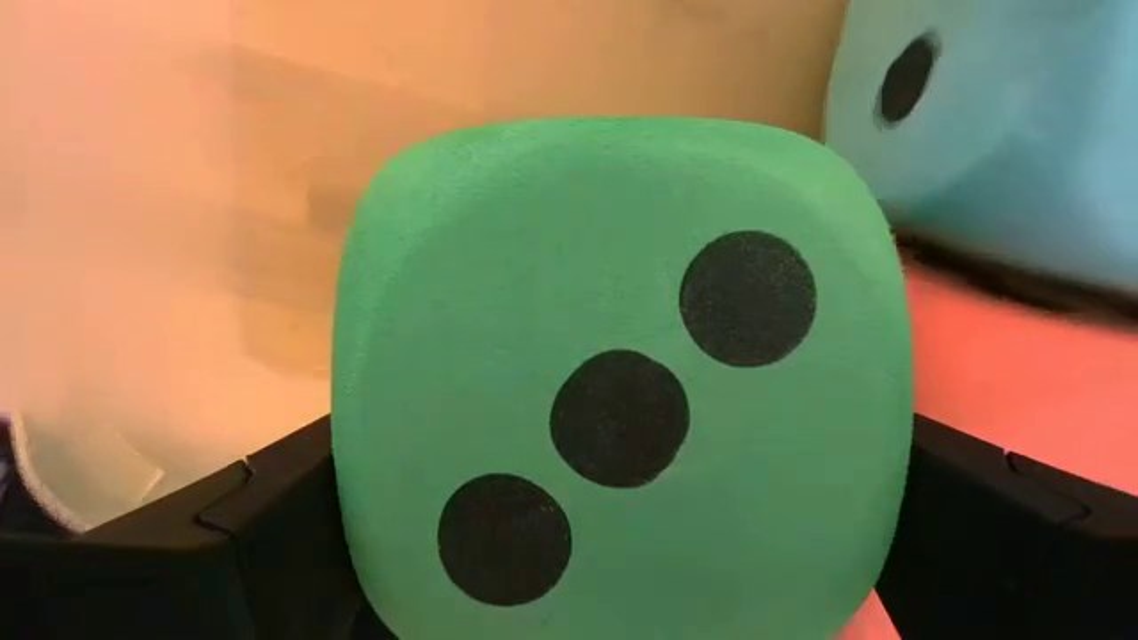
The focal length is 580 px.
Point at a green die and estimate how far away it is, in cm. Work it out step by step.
Location: (623, 388)
Opposite edges: (335, 379), (909, 379)
Size in pixels = 909 - 335 = 574 px
True size ~ 7.0 cm
Depth = focal length * true size / size in pixels = 580 * 7.0 / 574 = 7.1 cm
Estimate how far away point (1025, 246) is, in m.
0.095
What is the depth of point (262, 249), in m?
0.173
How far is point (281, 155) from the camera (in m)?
0.162
